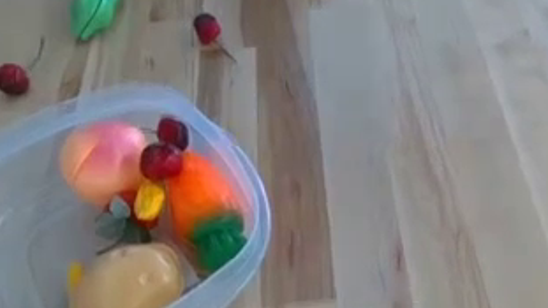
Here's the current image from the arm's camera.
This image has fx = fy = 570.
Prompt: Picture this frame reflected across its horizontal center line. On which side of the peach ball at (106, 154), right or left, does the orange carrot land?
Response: right

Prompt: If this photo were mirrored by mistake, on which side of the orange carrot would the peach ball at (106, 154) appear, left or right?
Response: right

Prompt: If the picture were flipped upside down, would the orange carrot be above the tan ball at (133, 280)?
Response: no

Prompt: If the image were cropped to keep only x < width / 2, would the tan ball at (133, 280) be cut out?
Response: no

